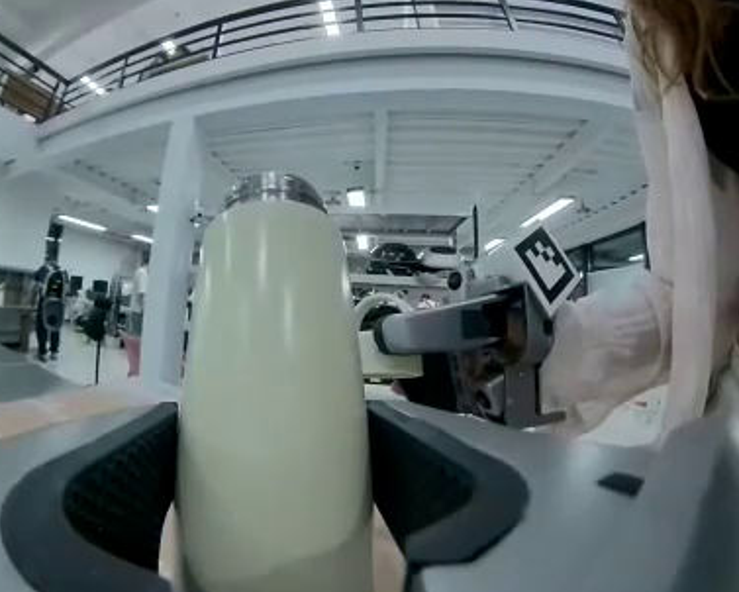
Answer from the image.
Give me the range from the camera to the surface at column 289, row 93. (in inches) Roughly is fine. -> Around 70in.
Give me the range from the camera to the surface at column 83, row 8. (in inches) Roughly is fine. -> Around 75in.
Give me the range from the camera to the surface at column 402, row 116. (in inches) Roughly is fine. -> Around 92in.
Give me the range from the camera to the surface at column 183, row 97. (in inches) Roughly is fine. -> Around 70in.
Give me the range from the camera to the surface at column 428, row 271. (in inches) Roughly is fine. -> Around 77in.
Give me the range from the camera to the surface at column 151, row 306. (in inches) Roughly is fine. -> Around 68in.
